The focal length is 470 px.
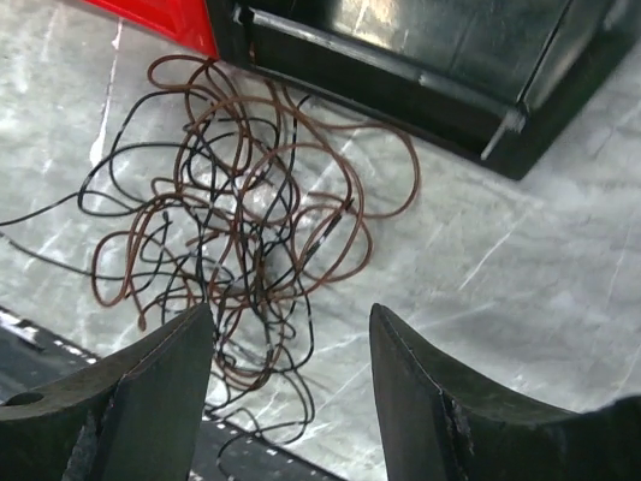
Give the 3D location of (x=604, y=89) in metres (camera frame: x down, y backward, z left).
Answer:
(-0.055, -0.176, -0.104)

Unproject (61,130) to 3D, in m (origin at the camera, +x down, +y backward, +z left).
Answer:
(-0.058, -0.244, 0.136)

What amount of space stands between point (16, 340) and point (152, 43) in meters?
0.201

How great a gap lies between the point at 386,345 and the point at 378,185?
4.13 inches

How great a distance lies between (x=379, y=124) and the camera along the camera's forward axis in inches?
7.88

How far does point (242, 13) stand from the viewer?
15.8 cm

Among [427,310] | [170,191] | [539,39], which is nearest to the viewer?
[539,39]

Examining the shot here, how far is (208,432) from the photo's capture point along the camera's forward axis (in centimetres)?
25.9

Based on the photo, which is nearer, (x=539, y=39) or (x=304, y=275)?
(x=539, y=39)

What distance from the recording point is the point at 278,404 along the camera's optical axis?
24.4 centimetres

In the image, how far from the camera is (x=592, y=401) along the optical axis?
0.200 meters

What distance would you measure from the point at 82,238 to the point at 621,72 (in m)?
0.260

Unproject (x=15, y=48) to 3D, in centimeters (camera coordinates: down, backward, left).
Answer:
(-10.0, -24.1, 15.9)

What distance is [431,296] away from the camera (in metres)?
0.210

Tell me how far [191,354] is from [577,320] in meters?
0.159

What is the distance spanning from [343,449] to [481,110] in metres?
0.177

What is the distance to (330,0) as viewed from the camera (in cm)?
19.3

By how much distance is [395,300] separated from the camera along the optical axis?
214mm

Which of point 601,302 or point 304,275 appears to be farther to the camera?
point 304,275

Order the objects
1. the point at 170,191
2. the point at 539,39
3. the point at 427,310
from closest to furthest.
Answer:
1. the point at 539,39
2. the point at 427,310
3. the point at 170,191

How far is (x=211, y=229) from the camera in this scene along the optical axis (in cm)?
23.2

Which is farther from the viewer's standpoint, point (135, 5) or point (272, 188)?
point (272, 188)

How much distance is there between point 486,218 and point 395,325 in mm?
95
